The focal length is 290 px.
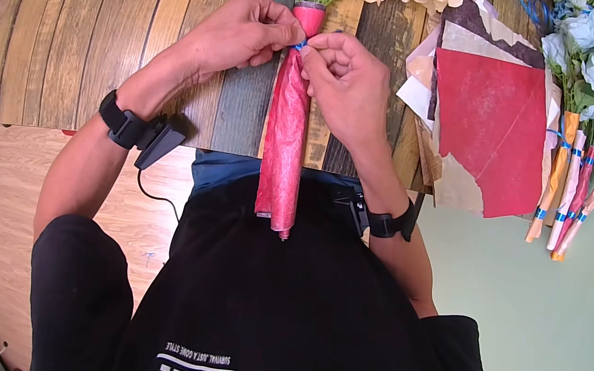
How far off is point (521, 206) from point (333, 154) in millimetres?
372

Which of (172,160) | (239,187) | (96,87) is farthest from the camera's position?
(172,160)

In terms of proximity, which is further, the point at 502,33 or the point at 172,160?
the point at 172,160

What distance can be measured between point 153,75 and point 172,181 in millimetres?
880

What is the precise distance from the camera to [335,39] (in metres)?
0.258

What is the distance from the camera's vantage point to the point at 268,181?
344 mm

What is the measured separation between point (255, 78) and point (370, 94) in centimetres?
13.4

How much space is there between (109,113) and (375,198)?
0.284 m

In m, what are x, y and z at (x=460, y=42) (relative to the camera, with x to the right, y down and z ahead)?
(0.217, -0.200, 0.313)

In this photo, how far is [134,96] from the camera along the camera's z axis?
21.9 cm

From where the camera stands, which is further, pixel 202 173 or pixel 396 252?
pixel 202 173

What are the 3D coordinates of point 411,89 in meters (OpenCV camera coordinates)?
(0.141, -0.122, 0.329)

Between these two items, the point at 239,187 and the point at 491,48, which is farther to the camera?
the point at 239,187

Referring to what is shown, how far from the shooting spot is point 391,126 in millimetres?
347

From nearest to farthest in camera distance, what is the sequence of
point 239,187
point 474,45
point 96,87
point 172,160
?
point 96,87, point 474,45, point 239,187, point 172,160

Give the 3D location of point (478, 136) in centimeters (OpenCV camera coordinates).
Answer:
(26.3, -7.6, 35.8)

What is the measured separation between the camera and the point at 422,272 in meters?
0.341

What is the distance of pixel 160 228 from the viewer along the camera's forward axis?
1.058 metres

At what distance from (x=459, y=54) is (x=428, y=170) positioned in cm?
17.0

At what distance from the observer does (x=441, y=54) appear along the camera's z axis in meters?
0.313

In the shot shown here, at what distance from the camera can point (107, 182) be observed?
0.256 meters

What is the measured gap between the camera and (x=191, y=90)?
11.95 inches

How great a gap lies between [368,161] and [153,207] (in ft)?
3.255
